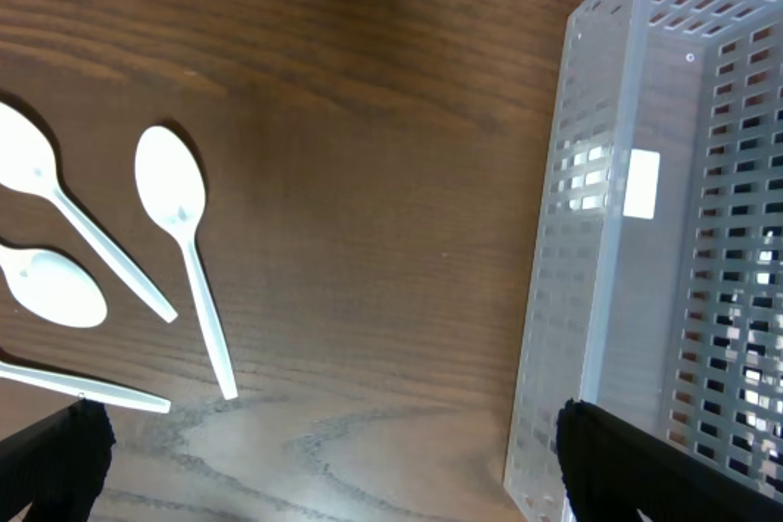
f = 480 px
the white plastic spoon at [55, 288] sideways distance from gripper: 16.2 cm to the left.
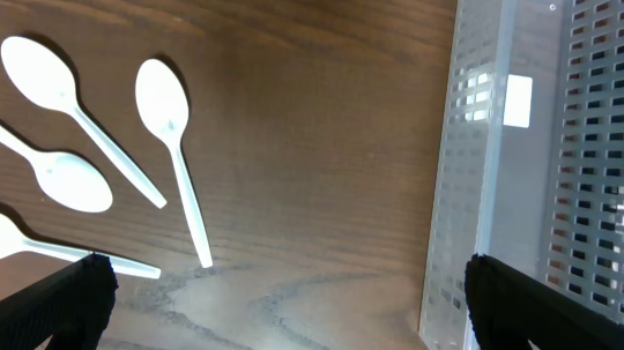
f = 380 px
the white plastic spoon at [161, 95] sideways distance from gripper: 9.8 cm to the left.
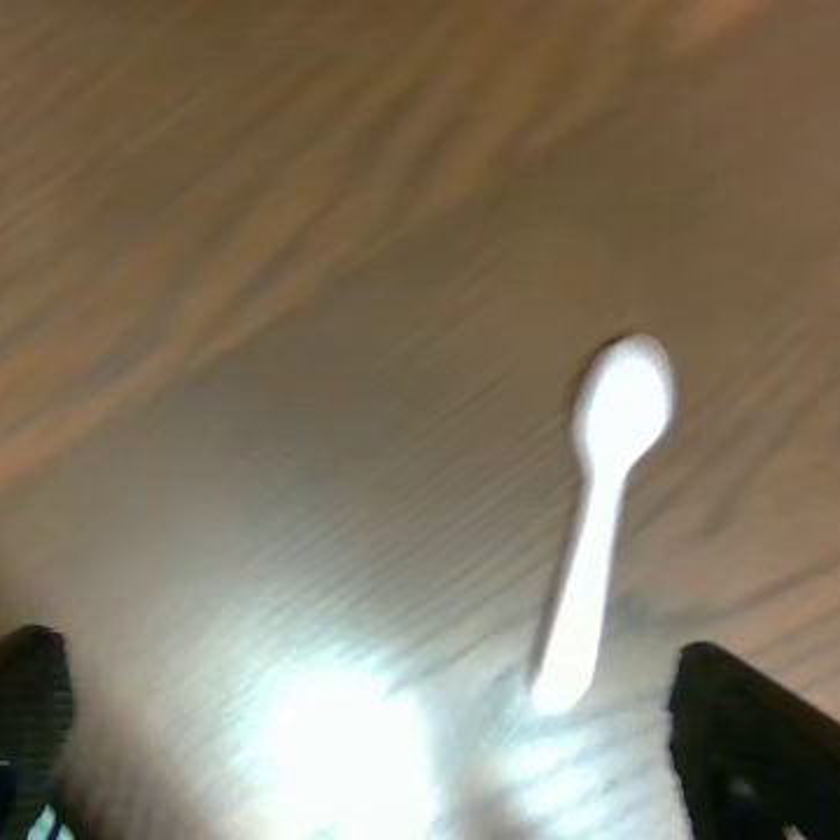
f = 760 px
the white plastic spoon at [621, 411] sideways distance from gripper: 10.5 cm to the right.
